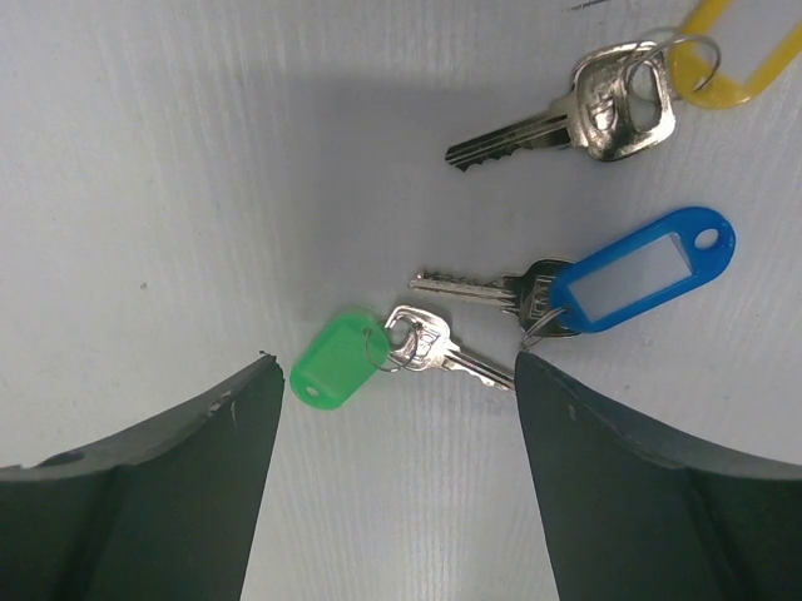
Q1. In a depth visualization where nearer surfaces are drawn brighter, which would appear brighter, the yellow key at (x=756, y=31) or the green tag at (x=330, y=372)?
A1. The yellow key.

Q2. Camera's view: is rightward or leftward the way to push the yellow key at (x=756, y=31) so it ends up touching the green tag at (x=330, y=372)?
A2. Leftward.

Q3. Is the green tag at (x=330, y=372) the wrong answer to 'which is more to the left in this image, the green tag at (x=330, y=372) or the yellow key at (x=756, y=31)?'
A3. No.

